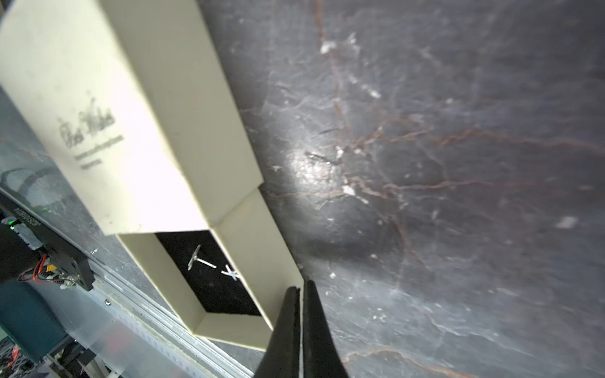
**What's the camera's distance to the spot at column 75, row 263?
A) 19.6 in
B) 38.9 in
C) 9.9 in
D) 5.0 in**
C)

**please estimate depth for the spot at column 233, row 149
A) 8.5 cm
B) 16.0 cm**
A)

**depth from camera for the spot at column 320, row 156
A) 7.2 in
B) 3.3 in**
B)

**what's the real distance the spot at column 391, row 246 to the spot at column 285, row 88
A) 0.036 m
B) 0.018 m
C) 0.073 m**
C)

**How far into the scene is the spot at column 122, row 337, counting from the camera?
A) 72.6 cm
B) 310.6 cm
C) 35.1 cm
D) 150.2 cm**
C)

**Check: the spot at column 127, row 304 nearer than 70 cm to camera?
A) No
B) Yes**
B)

